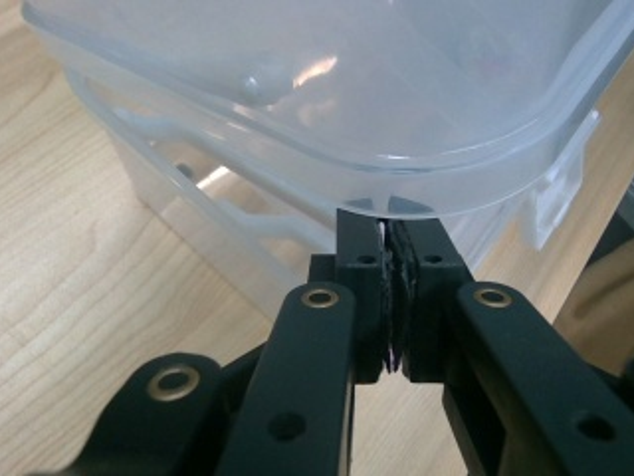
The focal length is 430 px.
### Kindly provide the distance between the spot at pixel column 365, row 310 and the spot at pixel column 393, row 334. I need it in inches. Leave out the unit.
0.5

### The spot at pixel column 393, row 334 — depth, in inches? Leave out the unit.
3.6

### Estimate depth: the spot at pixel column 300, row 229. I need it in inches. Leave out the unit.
10.9

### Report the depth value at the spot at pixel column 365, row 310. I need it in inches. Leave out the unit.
3.3

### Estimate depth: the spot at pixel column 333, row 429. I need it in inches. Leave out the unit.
2.0

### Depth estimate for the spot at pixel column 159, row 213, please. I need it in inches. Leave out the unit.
10.2

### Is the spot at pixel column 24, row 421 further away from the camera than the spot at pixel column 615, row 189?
no

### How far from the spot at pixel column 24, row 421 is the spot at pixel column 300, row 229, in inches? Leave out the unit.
6.8

